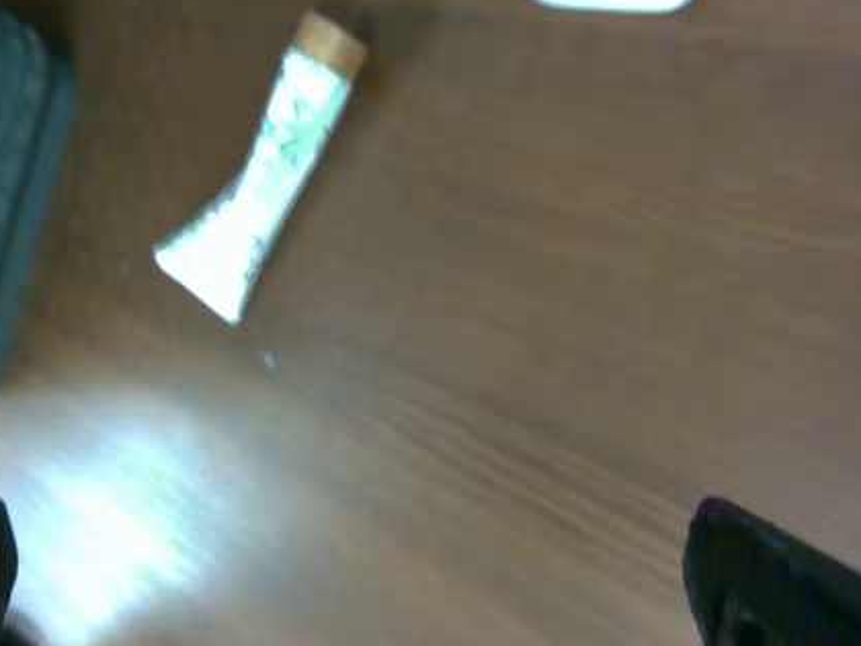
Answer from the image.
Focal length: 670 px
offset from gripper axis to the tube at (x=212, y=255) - left by 9.1 centimeters, then down by 9.8 centimeters
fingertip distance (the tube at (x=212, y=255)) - 38.2 centimeters
